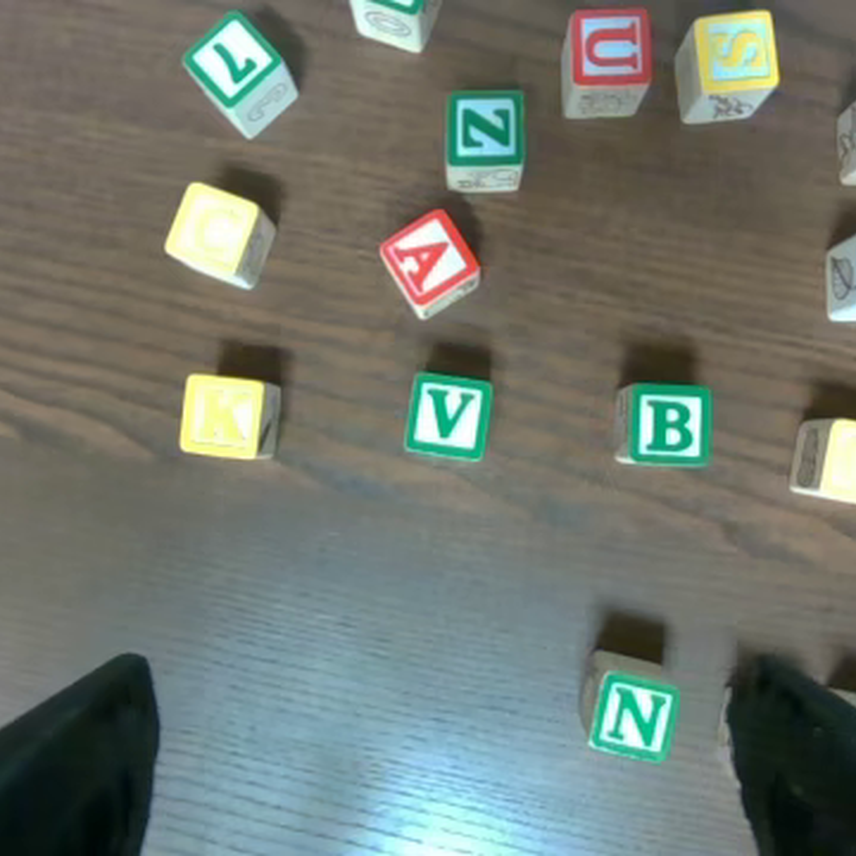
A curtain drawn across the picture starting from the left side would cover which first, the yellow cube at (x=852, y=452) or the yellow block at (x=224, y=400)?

The yellow block

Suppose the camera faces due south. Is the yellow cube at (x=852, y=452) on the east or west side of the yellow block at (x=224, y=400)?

West

